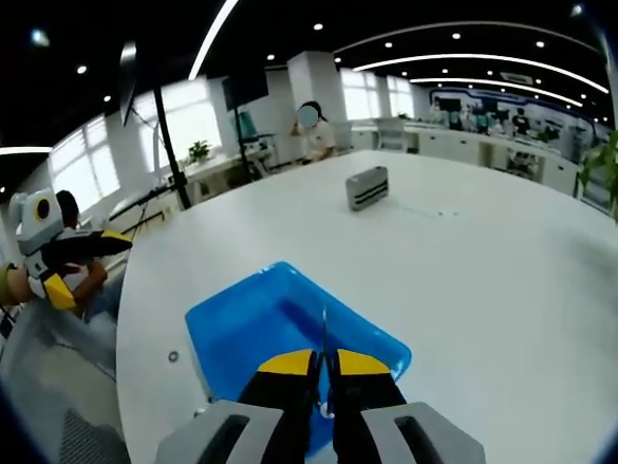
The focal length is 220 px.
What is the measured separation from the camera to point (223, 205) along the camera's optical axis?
64.5 cm

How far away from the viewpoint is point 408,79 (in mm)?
4992

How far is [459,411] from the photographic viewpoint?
0.324 ft

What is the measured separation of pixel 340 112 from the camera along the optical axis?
153.58 inches

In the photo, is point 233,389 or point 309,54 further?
point 309,54

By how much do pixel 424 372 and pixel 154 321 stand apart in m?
0.335

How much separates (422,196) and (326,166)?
48.7 centimetres

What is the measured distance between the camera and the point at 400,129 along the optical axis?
246.8 cm

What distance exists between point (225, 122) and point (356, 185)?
14.087 ft

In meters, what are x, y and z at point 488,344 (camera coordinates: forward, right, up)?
(0.140, 0.170, -0.105)

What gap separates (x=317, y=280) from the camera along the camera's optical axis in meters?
0.279

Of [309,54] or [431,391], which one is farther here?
[309,54]

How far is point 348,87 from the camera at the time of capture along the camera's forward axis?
4.535 m

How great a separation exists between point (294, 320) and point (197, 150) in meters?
3.156

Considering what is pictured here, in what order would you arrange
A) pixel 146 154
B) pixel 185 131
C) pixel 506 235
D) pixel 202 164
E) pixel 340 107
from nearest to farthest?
pixel 506 235, pixel 202 164, pixel 146 154, pixel 185 131, pixel 340 107

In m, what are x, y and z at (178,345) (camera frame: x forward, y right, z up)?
(0.206, -0.158, -0.130)

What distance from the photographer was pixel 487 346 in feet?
0.455

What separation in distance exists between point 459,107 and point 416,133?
3020 mm

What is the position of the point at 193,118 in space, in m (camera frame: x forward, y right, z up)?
(3.404, -2.180, 2.135)

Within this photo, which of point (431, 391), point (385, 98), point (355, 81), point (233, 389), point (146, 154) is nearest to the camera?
point (431, 391)

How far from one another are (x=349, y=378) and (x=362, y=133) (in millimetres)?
3263

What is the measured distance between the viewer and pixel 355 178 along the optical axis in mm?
424

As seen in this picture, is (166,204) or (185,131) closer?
(166,204)
